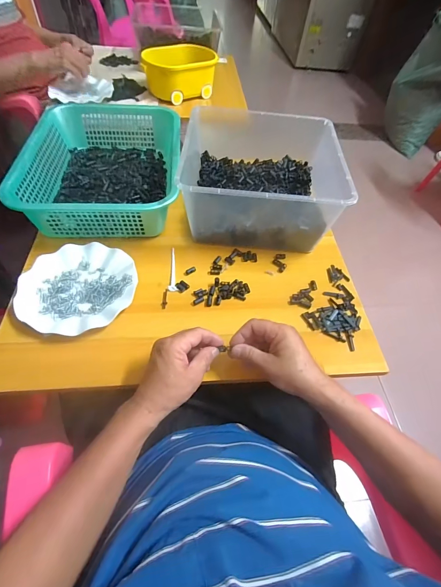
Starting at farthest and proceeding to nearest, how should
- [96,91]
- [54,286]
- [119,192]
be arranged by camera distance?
[96,91] > [119,192] > [54,286]

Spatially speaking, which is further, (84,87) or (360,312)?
(84,87)

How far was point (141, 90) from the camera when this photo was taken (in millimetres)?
962

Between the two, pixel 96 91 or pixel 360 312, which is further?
pixel 96 91

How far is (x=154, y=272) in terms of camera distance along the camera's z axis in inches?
21.83

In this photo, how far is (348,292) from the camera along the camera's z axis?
1.816ft

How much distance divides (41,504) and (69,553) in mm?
52

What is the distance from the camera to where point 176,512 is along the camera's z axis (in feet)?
0.959

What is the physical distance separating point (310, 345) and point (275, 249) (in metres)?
0.204

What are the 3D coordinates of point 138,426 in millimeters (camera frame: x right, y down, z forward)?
(-93, 152, 350)

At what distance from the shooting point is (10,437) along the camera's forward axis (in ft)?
2.609

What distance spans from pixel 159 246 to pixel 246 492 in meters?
0.438

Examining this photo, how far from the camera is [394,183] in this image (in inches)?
64.00

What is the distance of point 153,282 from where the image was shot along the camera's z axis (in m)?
0.542

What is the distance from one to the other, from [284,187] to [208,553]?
0.624 meters

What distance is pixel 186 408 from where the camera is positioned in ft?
1.512

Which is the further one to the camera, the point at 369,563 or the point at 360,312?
the point at 360,312

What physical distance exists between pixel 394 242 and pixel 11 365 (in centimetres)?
181.4

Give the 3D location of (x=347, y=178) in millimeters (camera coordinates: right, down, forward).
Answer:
(216, -195, 521)

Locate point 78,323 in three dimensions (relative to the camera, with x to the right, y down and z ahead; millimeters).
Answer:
(-217, 45, 469)

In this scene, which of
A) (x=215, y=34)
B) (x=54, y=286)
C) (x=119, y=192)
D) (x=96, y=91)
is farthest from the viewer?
(x=215, y=34)

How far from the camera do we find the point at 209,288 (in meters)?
0.538

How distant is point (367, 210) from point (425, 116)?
612 millimetres
